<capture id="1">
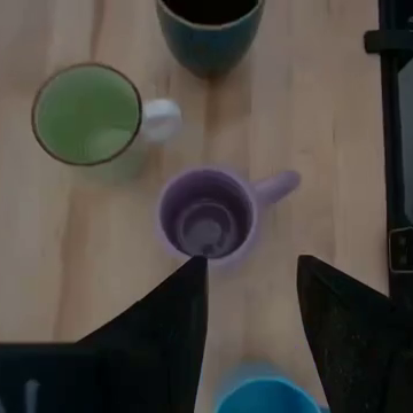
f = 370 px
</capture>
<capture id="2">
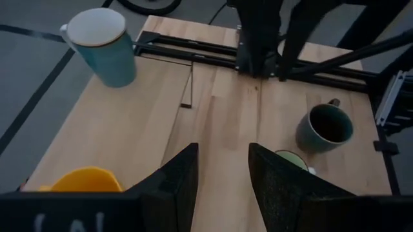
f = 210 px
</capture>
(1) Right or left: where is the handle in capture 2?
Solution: left
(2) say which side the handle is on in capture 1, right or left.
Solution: right
